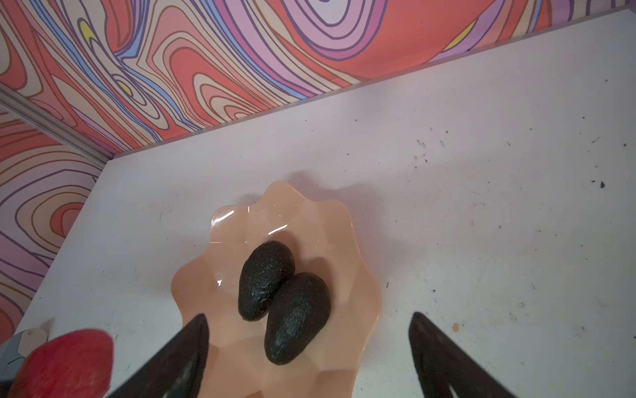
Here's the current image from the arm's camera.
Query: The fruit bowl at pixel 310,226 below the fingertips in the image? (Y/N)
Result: N
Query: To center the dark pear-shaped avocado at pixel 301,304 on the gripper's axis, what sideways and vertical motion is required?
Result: 0.2 cm to the left / 10.4 cm down
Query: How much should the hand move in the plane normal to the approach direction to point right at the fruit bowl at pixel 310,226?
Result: 0.9 cm to the right / 7.5 cm down
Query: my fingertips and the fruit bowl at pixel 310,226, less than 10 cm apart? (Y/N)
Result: N
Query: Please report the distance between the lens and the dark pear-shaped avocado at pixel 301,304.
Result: Approx. 22.5 cm
